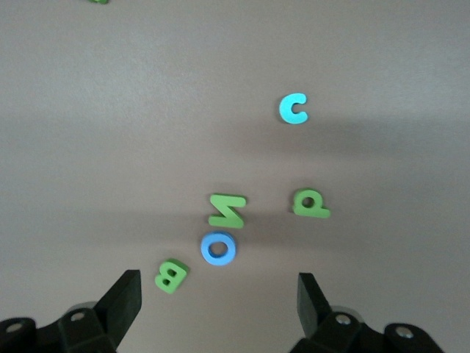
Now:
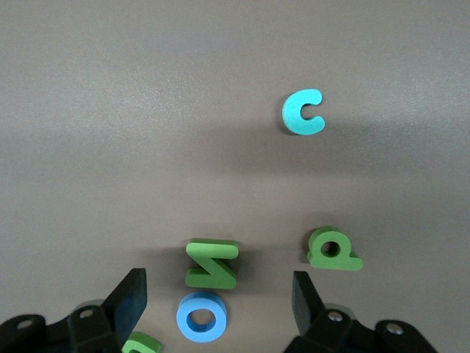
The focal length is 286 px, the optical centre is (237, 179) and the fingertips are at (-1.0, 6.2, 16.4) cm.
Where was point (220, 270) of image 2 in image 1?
[232, 214]
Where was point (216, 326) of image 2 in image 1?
[228, 254]
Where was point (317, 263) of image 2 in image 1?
[299, 212]
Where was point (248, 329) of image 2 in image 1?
[250, 257]
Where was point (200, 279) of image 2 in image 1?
[219, 220]
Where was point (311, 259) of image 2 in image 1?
[295, 209]
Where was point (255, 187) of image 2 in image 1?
[258, 159]
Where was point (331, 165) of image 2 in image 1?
[311, 145]
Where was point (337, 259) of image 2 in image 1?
[312, 209]
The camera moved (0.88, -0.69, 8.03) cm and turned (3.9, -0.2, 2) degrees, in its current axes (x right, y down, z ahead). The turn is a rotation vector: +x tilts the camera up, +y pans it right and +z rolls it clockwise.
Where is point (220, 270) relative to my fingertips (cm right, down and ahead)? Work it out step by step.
Match in image 1: (232, 214)
Lens distortion: small
Without the rotation = (232, 214) rotated by (-3.9, 0.2, -2) degrees = (235, 234)
Disparity in y = 234 - 270 = -36 px
Pixels from centre = 234 - 179 = 55 px
Depth = (focal length · move down - pixels from centre · move ahead) / disparity = (286 · (-0.69) - 55 · 8.03) / (-36) = (-197.34 - 441.65) / (-36) = -638.99 / (-36) = 17.7 cm
Right of the camera = (x - centre x) · depth / focal length = (220 - 237) · 17.7 / 286 = -1.1 cm
Down from the camera = (y - centre y) · depth / focal length = (270 - 179) · 17.7 / 286 = 5.6 cm
Offset = (right, down, depth) - fingertips = (-1.1, 5.6, 17.7) - (-1.0, 6.2, 16.4) = (-0.1, -0.6, 1.3) cm
Between the fingers? maybe
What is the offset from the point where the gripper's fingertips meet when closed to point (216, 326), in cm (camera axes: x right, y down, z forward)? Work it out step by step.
Match in image 1: (228, 254)
Lens distortion: small
Without the rotation = (228, 254) rotated by (-3.9, 0.2, -2) degrees = (232, 275)
Disparity in y = 275 - 326 = -51 px
Pixels from centre = 275 - 179 = 96 px
Depth = (focal length · move down - pixels from centre · move ahead) / disparity = (286 · (-0.69) - 96 · 8.03) / (-51) = (-197.34 - 770.88) / (-51) = -968.22 / (-51) = 19.0 cm
Right of the camera = (x - centre x) · depth / focal length = (216 - 237) · 19.0 / 286 = -1.4 cm
Down from the camera = (y - centre y) · depth / focal length = (326 - 179) · 19.0 / 286 = 9.8 cm
Offset = (right, down, depth) - fingertips = (-1.4, 9.8, 19.0) - (-1.0, 6.2, 16.4) = (-0.4, 3.6, 2.6) cm
Between the fingers? no
